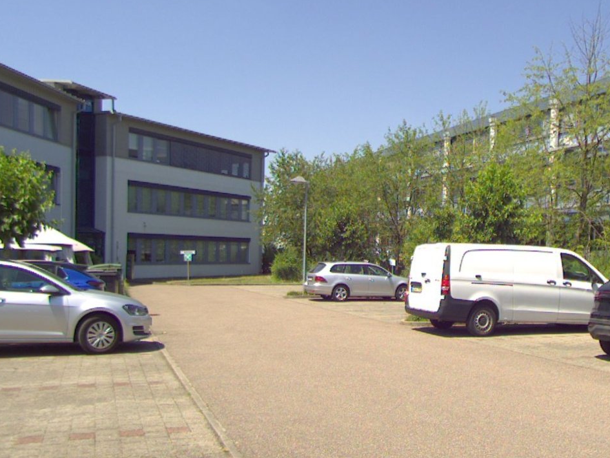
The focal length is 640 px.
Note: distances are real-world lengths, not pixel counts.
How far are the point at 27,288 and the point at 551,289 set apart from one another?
10059 millimetres

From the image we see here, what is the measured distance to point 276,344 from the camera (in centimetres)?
1080

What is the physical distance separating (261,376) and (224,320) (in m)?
7.08

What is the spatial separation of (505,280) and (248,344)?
5.65 meters

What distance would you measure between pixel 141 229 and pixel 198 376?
36.1m

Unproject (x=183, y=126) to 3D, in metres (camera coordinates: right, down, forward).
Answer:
(-8.14, -6.68, 45.13)

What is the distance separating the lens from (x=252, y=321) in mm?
14434

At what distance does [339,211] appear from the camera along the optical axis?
25956 millimetres

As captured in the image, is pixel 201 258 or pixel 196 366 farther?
pixel 201 258

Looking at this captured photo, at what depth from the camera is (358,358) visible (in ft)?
30.4

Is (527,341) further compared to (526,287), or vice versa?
(526,287)

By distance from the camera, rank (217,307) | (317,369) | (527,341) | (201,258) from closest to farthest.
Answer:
(317,369) → (527,341) → (217,307) → (201,258)

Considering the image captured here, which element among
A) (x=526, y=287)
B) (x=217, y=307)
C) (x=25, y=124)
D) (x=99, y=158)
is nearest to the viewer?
(x=526, y=287)

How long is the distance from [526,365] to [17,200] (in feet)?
31.3

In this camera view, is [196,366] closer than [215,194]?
Yes

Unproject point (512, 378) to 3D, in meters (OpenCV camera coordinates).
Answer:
(2.61, 1.80, 7.67)

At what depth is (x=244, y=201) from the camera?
5188 cm

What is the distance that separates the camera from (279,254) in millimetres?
47980

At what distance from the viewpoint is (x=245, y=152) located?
51.9 meters

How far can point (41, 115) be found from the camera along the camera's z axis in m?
35.4

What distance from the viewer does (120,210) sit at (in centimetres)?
4142

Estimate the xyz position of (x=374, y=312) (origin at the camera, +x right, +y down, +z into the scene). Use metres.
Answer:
(1.91, 2.18, 17.01)

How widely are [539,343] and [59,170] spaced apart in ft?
104
